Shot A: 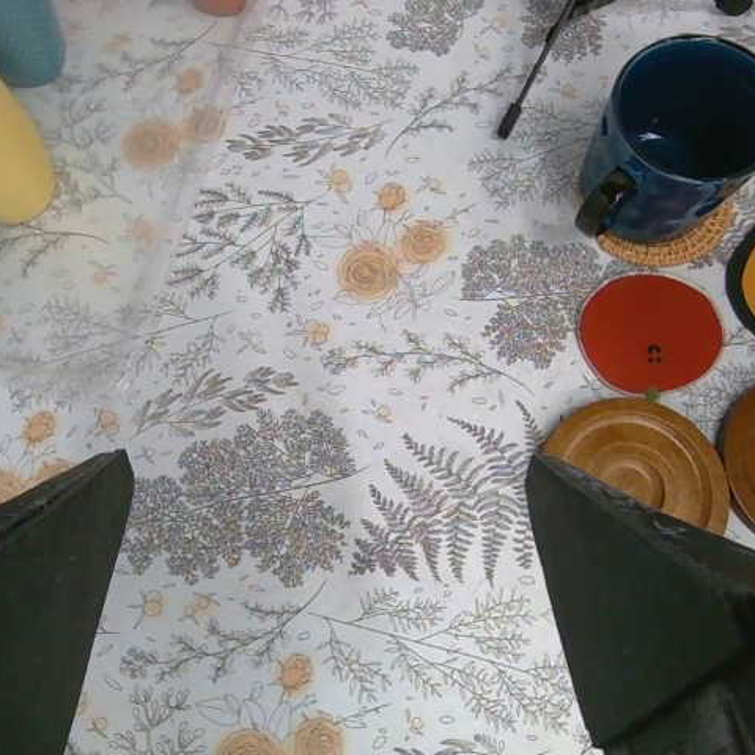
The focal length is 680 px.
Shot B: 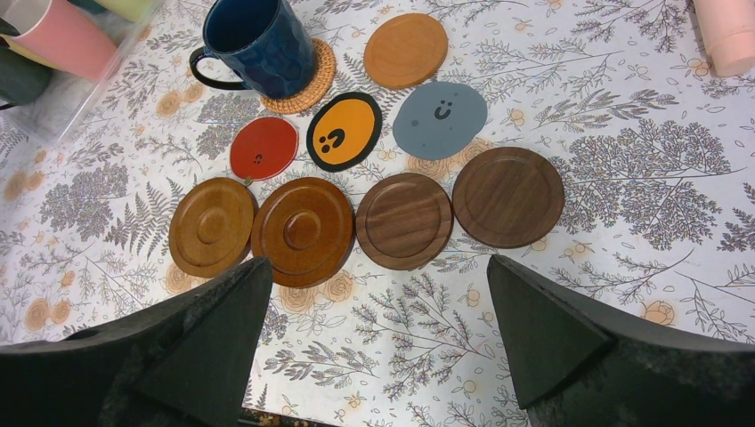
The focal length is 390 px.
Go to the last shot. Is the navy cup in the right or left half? Left.
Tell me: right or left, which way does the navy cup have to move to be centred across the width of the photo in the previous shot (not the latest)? Left.
